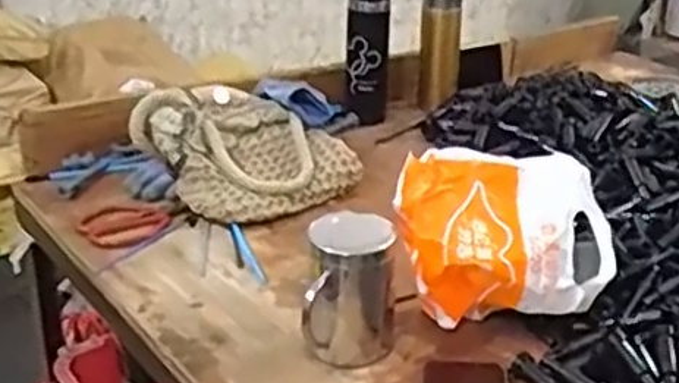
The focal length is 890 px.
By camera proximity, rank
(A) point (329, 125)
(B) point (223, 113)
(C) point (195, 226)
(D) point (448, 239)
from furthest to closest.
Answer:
(A) point (329, 125) > (B) point (223, 113) > (C) point (195, 226) > (D) point (448, 239)

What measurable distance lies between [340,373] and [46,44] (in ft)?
5.54

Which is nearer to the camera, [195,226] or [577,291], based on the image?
[577,291]

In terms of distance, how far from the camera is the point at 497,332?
0.84 meters

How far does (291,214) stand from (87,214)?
23.1 cm

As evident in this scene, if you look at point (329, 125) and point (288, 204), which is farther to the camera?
point (329, 125)

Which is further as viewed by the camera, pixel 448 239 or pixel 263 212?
pixel 263 212

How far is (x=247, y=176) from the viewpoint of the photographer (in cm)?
107.5

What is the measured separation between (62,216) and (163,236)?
0.425 feet

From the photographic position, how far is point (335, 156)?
43.76 inches

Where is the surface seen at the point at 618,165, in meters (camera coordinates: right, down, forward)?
(0.339, -0.032, 1.052)

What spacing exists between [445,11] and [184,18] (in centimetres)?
153.4

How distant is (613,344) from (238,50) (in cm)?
219.6

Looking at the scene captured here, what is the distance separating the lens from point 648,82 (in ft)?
4.92

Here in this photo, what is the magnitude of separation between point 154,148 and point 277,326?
12.52 inches

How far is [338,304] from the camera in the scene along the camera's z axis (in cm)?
79.0

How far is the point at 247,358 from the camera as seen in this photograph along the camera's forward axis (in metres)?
0.82

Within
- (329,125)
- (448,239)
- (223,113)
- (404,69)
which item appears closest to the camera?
(448,239)

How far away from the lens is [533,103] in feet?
4.06

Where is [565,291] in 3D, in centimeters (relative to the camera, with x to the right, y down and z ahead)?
(20.3, 9.0, 78.4)

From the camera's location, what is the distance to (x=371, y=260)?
2.562ft

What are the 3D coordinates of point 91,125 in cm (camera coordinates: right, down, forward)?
(-30.6, -8.3, 114.6)

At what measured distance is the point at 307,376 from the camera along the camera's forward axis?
0.80m
